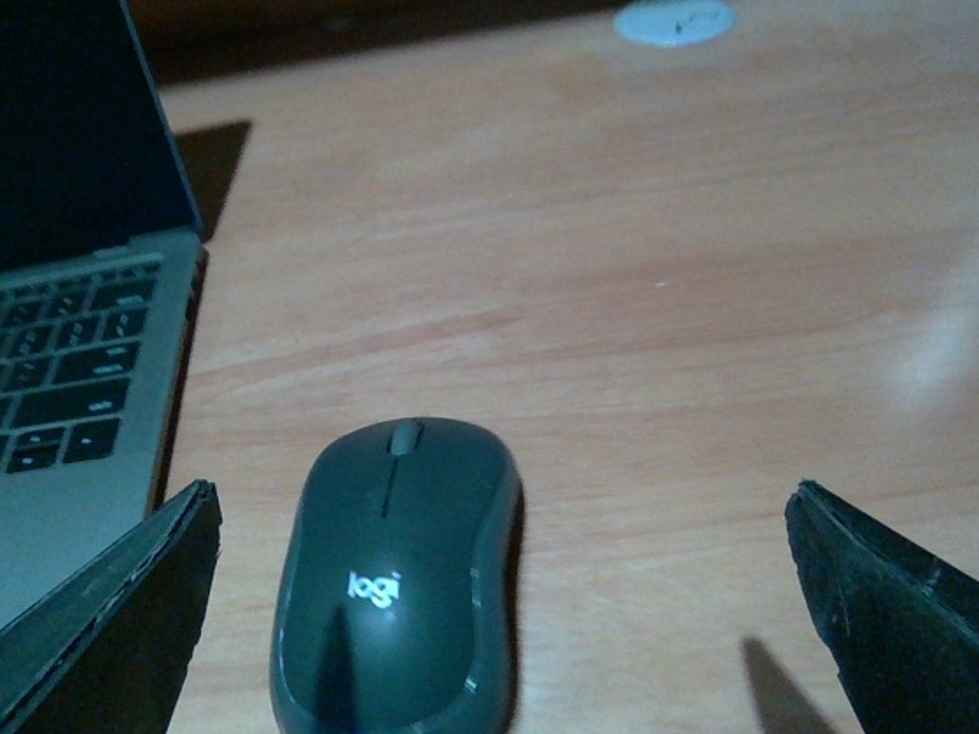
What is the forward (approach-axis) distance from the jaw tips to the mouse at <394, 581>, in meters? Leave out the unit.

0.040

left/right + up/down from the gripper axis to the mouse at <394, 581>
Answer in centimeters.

left by 1.9; down by 6.0

